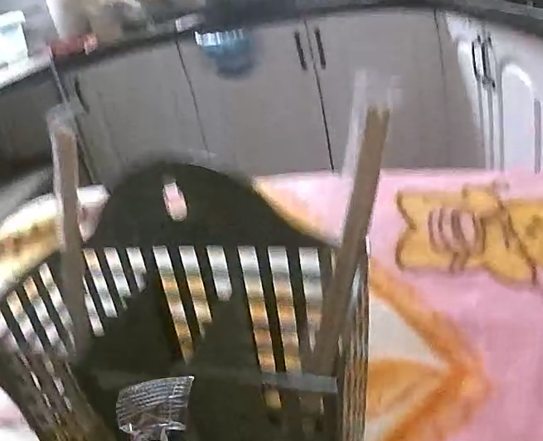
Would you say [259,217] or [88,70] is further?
[88,70]

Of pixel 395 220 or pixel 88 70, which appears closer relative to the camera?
pixel 395 220

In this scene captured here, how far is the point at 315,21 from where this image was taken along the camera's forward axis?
1.508 m

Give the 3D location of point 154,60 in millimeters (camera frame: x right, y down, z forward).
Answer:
(-354, -541, 1601)

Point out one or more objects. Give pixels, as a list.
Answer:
- basket (203, 328)

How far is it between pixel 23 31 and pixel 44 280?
162.0 centimetres

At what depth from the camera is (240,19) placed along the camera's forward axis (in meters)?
1.528

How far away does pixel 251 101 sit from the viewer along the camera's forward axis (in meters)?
1.643

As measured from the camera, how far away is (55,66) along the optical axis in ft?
5.261

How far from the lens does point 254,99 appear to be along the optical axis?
163.7 centimetres

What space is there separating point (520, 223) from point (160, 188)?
1.216ft

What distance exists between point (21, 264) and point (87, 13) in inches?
68.67

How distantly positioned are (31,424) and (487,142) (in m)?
1.254

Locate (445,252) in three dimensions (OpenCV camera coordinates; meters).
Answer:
(0.152, 0.021, 0.425)

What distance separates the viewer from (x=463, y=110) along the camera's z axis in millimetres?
1409

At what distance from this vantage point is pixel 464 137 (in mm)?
1453

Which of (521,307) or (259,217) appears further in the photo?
(521,307)

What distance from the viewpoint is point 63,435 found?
0.234m
